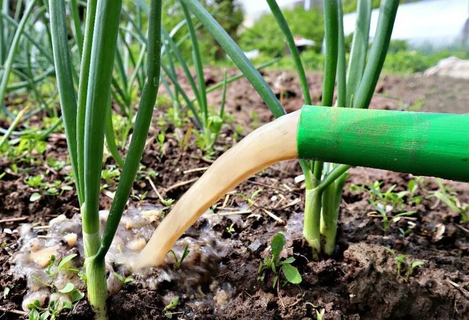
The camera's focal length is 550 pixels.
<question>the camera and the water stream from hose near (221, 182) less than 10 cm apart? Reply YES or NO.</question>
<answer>NO</answer>
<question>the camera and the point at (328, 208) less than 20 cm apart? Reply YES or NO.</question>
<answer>NO</answer>
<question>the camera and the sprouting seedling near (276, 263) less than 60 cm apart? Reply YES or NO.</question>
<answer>YES</answer>
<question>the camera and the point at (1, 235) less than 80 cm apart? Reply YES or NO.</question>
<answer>YES</answer>
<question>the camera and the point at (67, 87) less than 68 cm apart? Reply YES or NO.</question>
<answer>YES</answer>
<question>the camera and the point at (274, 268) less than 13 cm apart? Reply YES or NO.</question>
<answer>NO</answer>
